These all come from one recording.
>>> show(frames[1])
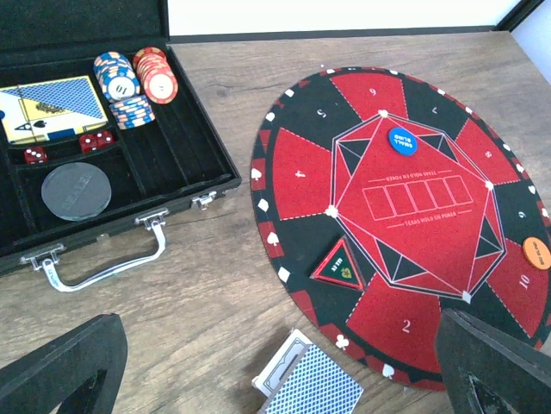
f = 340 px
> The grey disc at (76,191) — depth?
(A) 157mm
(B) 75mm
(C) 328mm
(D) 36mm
C
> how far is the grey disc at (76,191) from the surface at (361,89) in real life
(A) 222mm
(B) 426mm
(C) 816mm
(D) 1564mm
B
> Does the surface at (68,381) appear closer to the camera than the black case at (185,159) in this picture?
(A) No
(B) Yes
B
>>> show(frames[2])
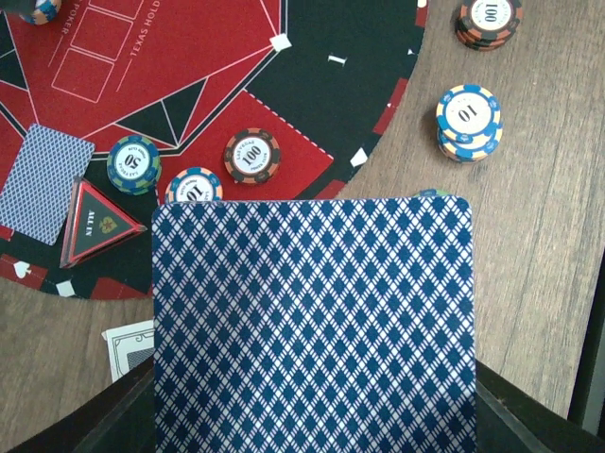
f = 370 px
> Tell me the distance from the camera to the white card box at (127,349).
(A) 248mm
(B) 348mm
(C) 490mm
A
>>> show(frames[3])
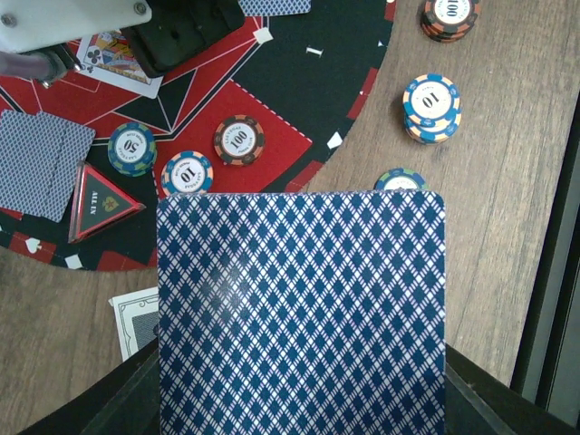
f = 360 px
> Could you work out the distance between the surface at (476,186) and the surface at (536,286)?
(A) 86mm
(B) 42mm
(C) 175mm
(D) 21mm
A
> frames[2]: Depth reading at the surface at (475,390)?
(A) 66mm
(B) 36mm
A
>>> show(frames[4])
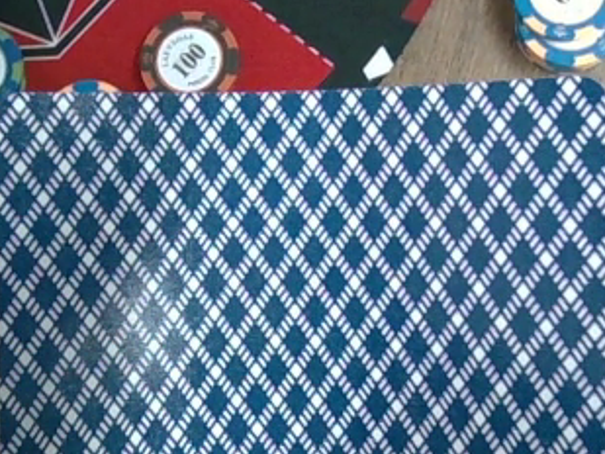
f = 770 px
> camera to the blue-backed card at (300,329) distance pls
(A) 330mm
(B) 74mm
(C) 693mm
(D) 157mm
B
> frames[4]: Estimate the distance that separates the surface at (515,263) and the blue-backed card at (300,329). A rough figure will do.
21mm
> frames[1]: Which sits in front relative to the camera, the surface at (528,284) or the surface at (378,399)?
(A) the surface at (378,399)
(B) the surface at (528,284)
A
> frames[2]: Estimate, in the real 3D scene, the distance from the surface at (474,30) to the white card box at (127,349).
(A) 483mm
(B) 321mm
B
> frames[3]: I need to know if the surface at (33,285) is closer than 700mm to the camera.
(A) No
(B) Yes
B
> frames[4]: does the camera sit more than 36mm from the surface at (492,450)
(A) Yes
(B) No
A
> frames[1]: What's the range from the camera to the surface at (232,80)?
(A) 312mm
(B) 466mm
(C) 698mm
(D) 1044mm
B
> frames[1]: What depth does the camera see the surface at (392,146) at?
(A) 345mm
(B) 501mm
B
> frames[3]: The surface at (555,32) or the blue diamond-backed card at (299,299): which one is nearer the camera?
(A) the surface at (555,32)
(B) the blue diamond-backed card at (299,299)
B
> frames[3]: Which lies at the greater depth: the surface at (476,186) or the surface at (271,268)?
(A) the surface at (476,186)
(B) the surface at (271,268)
A
